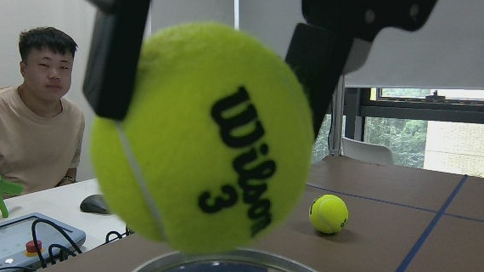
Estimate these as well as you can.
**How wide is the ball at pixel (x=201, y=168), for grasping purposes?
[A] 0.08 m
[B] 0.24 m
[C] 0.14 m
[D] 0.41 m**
[A] 0.08 m

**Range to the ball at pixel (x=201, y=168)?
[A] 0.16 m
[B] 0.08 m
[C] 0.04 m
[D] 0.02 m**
[A] 0.16 m

